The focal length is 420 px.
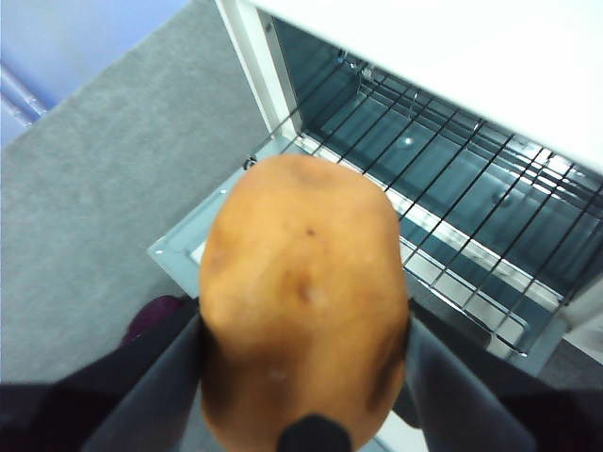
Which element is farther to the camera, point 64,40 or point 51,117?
point 64,40

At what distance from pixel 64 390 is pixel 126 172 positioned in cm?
45.9

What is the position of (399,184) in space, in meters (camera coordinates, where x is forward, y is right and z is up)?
(0.367, 0.079, 0.035)

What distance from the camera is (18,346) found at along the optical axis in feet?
1.320

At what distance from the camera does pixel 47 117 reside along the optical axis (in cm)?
54.5

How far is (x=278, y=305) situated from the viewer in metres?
0.096

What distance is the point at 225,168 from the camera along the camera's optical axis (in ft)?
1.510

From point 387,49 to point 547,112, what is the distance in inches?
3.22

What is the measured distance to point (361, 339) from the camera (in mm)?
99

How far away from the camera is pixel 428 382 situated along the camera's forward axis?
0.110 m

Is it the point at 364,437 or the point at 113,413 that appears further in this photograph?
the point at 364,437

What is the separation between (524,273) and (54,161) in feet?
1.676

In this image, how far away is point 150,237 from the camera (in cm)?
43.5

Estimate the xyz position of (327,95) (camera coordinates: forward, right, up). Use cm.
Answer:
(39.9, 1.7, 12.1)

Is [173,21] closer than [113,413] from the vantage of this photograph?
No

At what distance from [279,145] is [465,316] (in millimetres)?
235

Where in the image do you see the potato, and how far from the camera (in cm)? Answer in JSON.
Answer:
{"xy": [301, 273], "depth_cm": 9.8}

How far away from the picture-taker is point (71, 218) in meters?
0.463
